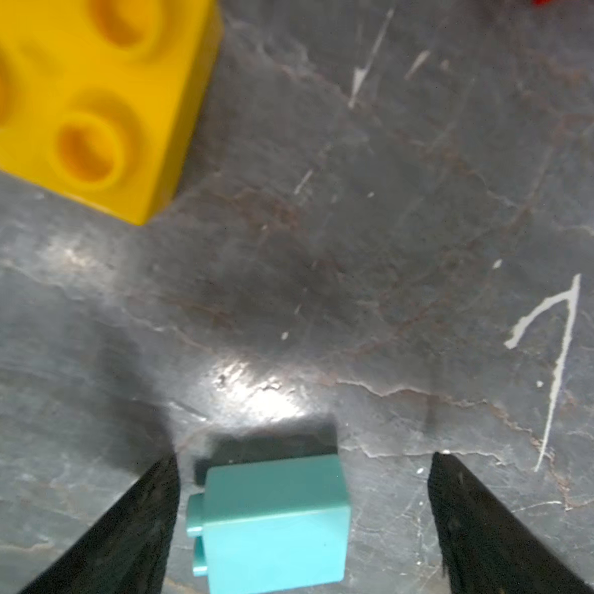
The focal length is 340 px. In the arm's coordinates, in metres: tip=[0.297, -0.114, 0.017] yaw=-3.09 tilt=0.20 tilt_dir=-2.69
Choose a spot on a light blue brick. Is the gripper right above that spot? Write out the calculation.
Light blue brick: at (272, 522)
Going straight down, the gripper lands at: (305, 480)
Error right in the image: about -0.010 m
Error up in the image: about 0.001 m
Image right, in the arm's axes = (cos(yaw), sin(yaw)) = (cos(-3.09), sin(-3.09)) = (-0.999, -0.052)
Image up, in the arm's axes = (-sin(yaw), cos(yaw)) = (0.052, -0.999)
Move = error right * image right + error up * image up = -0.010 * (-0.999, -0.052) + 0.001 * (0.052, -0.999) = (0.010, 0.000) m
New position = tip + move = (0.297, -0.114) + (0.010, 0.000) = (0.307, -0.114) m
Distance to move = sqrt(0.010^2 + 0.000^2) = 0.010 m
Lined up (within 0.02 m)? 0.010 < 0.02, so yes
